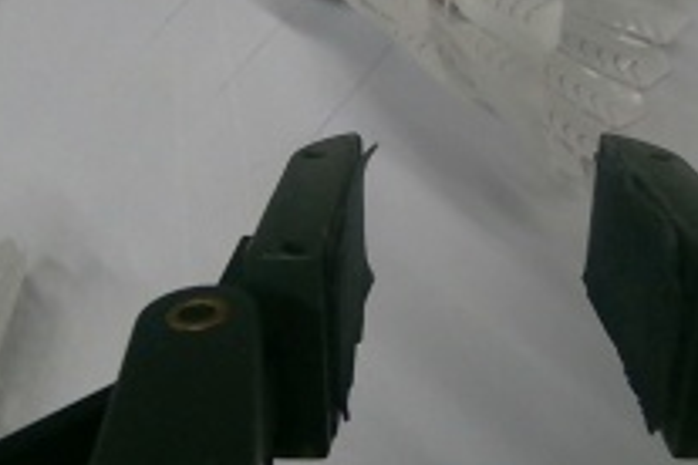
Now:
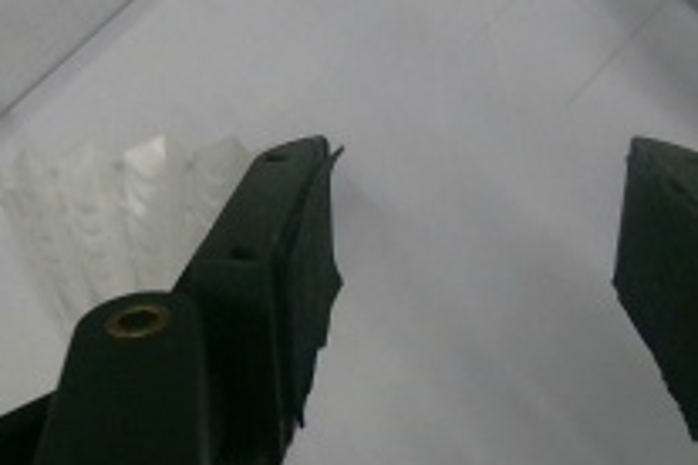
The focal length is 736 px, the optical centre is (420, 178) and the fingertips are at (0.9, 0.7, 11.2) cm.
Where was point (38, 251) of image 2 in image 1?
out of view
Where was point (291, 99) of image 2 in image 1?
[40, 175]
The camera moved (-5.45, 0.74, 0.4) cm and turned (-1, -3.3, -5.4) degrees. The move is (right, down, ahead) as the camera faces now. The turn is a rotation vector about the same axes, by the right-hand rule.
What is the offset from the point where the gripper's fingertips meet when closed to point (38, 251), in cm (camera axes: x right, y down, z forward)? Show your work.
Match in image 1: out of view, so can't triangulate
Estimated depth ≈ 13.4 cm
Right of the camera = (x - centre x) · depth / focal length = (38 - 420) · 13.4 / 736 = -7.0 cm
Down from the camera = (y - centre y) · depth / focal length = (251 - 178) · 13.4 / 736 = 1.3 cm
Offset = (right, down, depth) - fingertips = (-7.0, 1.3, 13.4) - (0.9, 0.7, 11.2) = (-7.9, 0.6, 2.2) cm
Is that point where the fingertips would close? no
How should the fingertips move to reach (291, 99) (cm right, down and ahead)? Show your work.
Match in image 1: (40, 175)
Lens distortion: small
Corrected for the turn = (40, 175) rotated by (1, 3.3, 5.4) degrees = (94, 130)
Shift in x = 94 - 291 = -197 px
Pixels from centre = 94 - 420 = -326 px
Depth = (focal length · move right - pixels from centre · move ahead) / shift = (736 · (-5.45) - (-326) · 0.4) / (-197) = (-4011.2 - (-130.4)) / (-197) = -3880.8 / (-197) = 19.7 cm
Right of the camera = (x - centre x) · depth / focal length = (291 - 420) · 19.7 / 736 = -3.5 cm
Down from the camera = (y - centre y) · depth / focal length = (99 - 178) · 19.7 / 736 = -2.1 cm
Offset = (right, down, depth) - fingertips = (-3.5, -2.1, 19.7) - (0.9, 0.7, 11.2) = (-4.4, -2.8, 8.5) cm
Is that point where the fingertips would close? no
